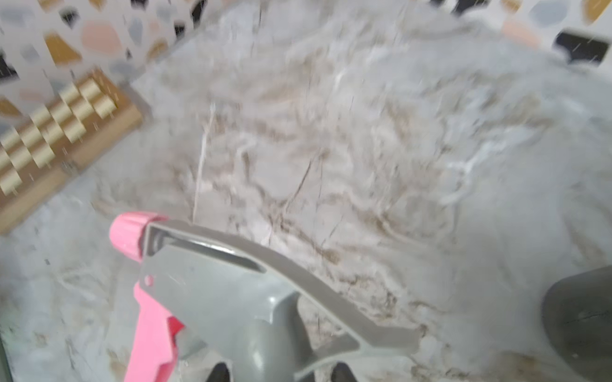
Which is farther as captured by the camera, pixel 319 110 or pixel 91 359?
pixel 319 110

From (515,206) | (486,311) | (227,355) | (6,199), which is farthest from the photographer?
(6,199)

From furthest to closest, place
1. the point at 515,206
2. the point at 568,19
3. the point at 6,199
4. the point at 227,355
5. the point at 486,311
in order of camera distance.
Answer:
1. the point at 568,19
2. the point at 6,199
3. the point at 515,206
4. the point at 486,311
5. the point at 227,355

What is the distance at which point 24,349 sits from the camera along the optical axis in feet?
1.031

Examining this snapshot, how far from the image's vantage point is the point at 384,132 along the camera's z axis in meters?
0.401

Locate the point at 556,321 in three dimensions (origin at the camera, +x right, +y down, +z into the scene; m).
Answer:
(0.204, 0.101, 0.272)

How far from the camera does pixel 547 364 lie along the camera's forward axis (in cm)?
27.4

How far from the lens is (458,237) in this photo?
0.331 meters

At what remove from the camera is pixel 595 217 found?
1.078 feet

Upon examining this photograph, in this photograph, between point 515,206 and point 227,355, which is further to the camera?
point 515,206

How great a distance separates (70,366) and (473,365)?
1.286ft

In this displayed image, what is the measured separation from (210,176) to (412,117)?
26.5 centimetres

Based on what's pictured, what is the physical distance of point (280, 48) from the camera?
496mm

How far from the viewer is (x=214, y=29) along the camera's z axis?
1.765 ft

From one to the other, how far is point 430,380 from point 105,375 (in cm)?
31.1

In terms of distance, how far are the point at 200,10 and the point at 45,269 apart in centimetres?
50.3

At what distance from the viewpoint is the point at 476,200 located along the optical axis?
34.7cm

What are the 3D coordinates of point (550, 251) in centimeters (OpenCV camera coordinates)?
(23.1, 5.4, 31.7)

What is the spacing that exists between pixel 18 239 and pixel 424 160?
0.522m

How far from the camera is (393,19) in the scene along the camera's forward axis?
49.7cm

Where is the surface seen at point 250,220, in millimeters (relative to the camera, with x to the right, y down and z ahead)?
(-66, 32, 361)

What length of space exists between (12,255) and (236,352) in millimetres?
462

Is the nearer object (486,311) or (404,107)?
(486,311)
